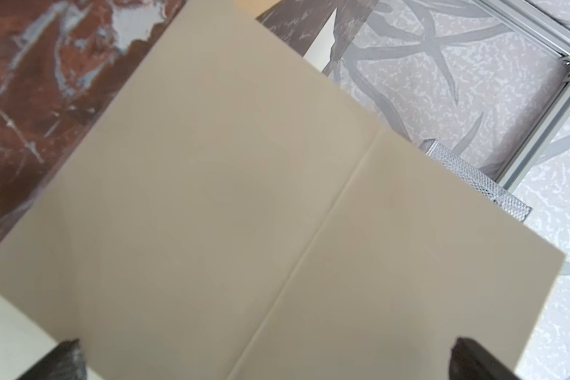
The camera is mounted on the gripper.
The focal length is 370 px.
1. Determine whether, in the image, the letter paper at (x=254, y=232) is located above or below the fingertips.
Above
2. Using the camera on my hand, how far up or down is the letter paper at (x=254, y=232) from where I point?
Up 1.9 centimeters
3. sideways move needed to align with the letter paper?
Left 0.3 centimeters
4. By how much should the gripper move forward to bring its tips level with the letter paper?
2.4 centimeters
